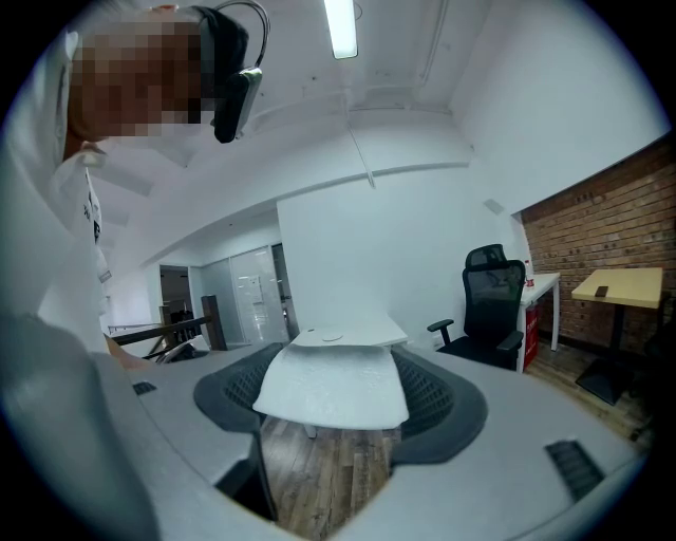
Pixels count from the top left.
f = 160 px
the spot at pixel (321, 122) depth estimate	173.2 cm
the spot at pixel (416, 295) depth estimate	154.7 cm
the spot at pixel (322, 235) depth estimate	169.8 cm
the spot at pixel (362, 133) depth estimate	165.1 cm
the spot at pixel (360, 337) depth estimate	109.3 cm
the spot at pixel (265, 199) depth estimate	175.8 cm
